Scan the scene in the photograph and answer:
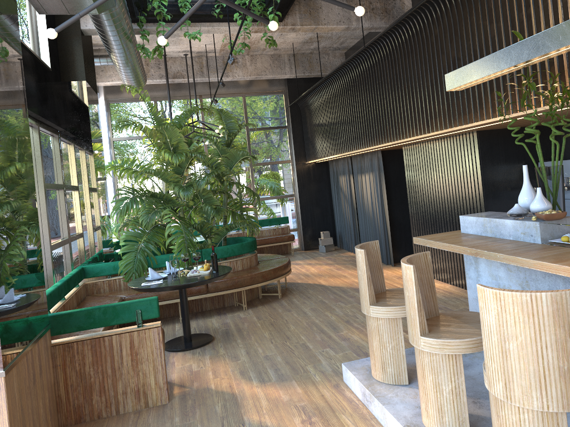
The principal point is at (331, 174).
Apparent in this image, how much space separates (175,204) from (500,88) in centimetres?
463

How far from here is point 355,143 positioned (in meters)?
8.40

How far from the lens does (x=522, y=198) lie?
148 inches

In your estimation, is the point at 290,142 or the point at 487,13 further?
the point at 290,142

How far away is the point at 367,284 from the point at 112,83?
8246 mm

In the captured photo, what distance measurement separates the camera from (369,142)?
7.83 metres

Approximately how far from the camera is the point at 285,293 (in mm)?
7334

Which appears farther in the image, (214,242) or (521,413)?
(214,242)

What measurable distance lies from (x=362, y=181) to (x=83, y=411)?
6523mm

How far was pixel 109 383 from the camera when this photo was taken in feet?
12.5

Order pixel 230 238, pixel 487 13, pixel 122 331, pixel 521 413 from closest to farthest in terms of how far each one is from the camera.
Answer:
pixel 521 413
pixel 122 331
pixel 487 13
pixel 230 238

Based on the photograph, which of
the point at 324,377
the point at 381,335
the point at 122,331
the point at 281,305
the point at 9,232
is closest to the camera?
the point at 9,232

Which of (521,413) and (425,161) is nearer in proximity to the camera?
(521,413)

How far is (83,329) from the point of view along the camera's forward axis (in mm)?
3805

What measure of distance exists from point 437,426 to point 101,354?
2583 millimetres

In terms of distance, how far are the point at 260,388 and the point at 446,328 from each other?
191 cm

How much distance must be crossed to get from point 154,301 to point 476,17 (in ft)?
12.9

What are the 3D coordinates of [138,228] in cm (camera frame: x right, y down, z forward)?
(-266, 75, 679)

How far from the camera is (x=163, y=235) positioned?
23.2ft

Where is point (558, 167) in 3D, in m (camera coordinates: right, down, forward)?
(1.69, -0.05, 3.68)

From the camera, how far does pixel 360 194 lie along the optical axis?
383 inches

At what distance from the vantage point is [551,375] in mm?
1968

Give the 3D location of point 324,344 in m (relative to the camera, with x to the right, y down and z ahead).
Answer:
(-0.07, 1.70, 4.94)
